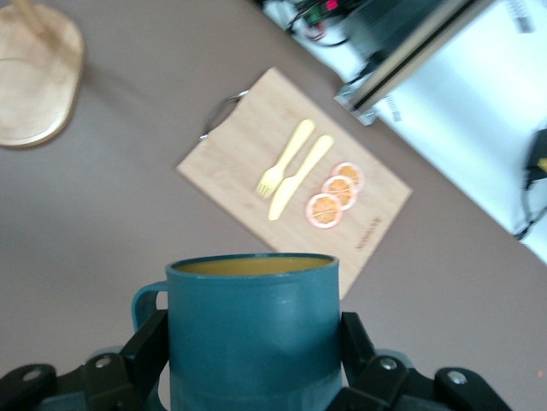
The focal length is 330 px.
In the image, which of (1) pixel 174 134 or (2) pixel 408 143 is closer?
(1) pixel 174 134

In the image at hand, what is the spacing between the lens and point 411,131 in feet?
2.092

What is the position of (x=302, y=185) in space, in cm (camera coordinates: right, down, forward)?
(4.3, -3.8, 53.7)

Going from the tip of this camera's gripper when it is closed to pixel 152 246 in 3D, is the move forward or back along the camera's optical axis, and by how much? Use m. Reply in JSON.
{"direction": "forward", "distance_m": 0.316}

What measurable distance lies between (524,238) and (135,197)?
28.87 inches

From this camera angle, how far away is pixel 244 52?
0.569 meters

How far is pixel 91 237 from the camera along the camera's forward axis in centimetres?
46.2

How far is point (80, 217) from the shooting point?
46.2 cm

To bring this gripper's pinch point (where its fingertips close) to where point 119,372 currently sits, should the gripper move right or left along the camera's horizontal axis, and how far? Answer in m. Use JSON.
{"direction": "left", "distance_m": 0.039}

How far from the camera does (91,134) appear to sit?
48.4cm

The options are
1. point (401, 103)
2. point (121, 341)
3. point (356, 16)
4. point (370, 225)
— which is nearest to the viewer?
point (121, 341)

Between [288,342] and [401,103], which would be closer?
[288,342]

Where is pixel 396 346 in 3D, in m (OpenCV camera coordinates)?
(0.201, 0.230, 0.552)

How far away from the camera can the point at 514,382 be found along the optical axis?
23.60 inches

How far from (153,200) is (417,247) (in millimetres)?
454

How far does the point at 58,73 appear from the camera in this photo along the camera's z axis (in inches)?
18.76

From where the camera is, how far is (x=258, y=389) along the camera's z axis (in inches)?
4.55

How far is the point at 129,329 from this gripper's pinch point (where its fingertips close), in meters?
0.364

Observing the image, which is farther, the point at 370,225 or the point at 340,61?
the point at 340,61

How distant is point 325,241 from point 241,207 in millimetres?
145

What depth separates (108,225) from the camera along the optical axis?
1.541 ft

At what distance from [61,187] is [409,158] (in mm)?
577

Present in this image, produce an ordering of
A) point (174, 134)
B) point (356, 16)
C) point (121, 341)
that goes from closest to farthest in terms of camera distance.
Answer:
point (121, 341) → point (174, 134) → point (356, 16)

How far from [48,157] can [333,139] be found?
43.5 cm

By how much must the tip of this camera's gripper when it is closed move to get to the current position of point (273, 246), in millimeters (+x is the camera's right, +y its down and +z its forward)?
(5, -5, 349)

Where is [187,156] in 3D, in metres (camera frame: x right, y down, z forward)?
(-0.138, -0.082, 0.515)

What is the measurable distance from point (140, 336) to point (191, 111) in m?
0.459
